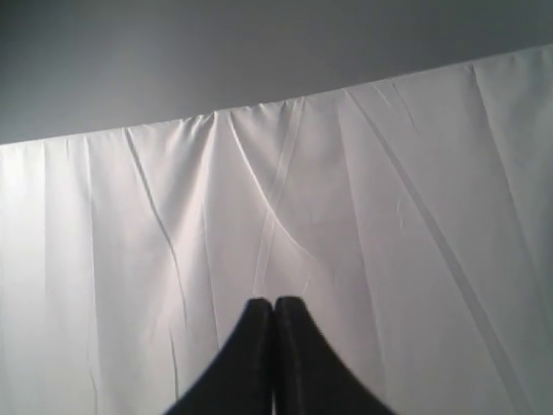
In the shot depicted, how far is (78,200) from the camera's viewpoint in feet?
3.548

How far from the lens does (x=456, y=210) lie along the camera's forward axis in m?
0.881

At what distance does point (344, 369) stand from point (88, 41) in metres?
1.438

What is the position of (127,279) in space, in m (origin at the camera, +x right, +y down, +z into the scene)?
(-0.296, 0.142, 1.008)

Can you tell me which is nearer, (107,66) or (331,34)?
(331,34)

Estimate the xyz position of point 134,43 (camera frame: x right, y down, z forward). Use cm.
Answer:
(-36.5, -42.3, 129.9)

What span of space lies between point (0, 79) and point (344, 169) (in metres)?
1.041

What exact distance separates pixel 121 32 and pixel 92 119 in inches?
9.72

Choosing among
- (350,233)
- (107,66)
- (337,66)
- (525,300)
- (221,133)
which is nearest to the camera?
(525,300)

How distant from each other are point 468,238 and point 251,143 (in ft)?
1.441

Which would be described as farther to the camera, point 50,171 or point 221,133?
point 50,171

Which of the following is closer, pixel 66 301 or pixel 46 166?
pixel 66 301

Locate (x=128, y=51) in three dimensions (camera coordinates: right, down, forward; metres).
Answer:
(-0.381, -0.401, 1.298)

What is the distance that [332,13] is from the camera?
1.159m

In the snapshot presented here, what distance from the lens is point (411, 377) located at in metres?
0.833

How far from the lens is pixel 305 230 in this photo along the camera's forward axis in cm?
93.8

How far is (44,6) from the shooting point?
1418 mm

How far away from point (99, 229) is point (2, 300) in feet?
0.864

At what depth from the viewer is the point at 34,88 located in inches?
53.48

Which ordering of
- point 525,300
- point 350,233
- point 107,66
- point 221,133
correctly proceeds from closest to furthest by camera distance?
point 525,300 → point 350,233 → point 221,133 → point 107,66

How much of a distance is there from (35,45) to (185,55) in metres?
0.472

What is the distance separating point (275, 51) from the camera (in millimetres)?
1175

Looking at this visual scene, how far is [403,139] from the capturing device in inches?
36.60
